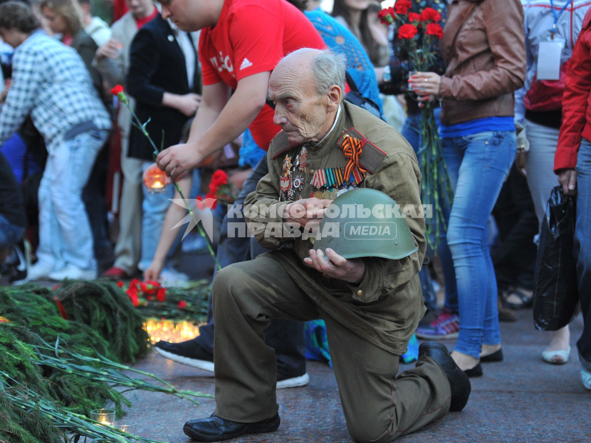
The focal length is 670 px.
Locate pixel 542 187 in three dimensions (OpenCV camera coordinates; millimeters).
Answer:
(1437, -200, 3914)

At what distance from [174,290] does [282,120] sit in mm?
2714

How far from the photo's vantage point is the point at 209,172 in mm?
5770

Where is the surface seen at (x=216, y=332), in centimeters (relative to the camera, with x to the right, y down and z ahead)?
(-30, 43, 261)

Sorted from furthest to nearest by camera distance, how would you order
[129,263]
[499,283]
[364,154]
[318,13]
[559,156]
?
[129,263] > [499,283] > [318,13] > [559,156] > [364,154]

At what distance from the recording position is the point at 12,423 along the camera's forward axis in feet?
6.69

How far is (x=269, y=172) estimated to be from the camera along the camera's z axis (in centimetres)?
278

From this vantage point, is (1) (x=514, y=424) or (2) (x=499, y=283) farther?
(2) (x=499, y=283)

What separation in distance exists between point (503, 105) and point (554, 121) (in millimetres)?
541

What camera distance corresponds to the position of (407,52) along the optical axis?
4016 mm

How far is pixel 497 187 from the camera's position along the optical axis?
11.7ft

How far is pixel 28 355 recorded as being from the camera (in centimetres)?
260

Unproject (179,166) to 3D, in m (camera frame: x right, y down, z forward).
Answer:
(-0.53, -0.25, 3.10)

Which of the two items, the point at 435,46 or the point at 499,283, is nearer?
the point at 435,46

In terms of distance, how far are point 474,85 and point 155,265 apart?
10.1 ft

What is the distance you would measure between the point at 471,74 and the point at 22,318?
257 centimetres

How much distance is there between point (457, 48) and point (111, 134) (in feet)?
12.3

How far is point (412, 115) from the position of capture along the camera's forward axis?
4266 mm

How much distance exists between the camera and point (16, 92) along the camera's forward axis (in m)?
5.75

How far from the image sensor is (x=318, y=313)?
2.78m

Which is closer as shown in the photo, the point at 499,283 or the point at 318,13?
the point at 318,13

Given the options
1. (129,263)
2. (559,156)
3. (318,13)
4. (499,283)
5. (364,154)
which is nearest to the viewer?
(364,154)

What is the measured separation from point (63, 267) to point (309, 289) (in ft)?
13.3
